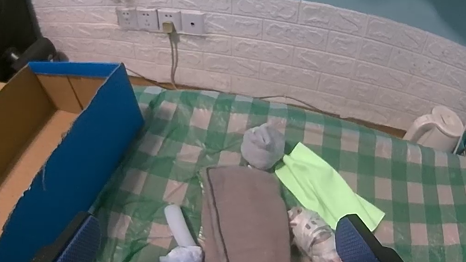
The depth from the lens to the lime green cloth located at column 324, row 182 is 37.1 cm.
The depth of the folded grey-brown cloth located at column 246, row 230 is 29.0 cm.
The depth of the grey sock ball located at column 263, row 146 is 37.0 cm.
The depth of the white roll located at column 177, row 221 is 33.4 cm.
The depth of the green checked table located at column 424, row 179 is 36.6 cm.
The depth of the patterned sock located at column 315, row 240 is 28.6 cm.
